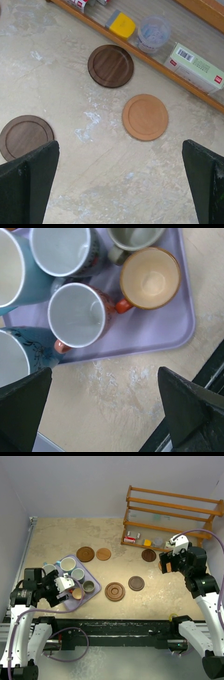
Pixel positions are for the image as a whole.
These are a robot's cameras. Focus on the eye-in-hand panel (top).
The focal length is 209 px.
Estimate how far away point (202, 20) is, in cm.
46.6
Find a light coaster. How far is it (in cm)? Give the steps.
Position in the image: (145, 116)
Edges: (121, 117), (168, 117)
Size in the image = 168 − 121 = 47 px
Real size ≈ 9.2 cm
Depth = focal length × real size ÷ size in the image = 209 × 9.2 ÷ 47 = 40.9 cm
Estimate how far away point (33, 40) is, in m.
0.40
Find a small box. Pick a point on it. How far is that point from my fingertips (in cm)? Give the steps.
Where the fingertips would meet: pixel (120, 143), depth ≈ 15.0 cm
Small box: pixel (195, 67), depth ≈ 37.7 cm
Ahead = object depth − fingertip depth = 37.7 − 15.0 = 22.7 cm
Right of the fingertips ≈ 13.5 cm
Down from the fingertips ≈ -11.5 cm
Straight-line distance = √(ahead² + right² + down²) = √(22.7² + 13.5² + (-11.5)²) = 28.8 cm
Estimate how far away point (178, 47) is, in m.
0.38
